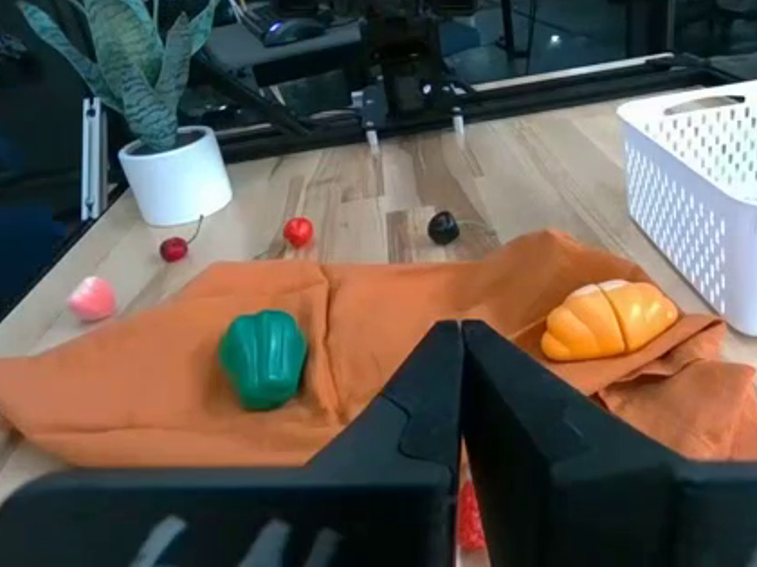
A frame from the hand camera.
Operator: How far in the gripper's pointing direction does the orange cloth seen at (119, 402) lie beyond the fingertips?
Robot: 0.171 m
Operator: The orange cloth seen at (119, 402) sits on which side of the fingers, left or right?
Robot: Left
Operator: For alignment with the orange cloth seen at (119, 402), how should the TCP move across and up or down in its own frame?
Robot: Left 0.169 m and down 0.137 m
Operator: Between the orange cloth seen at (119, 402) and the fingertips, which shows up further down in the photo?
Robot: The orange cloth seen at (119, 402)
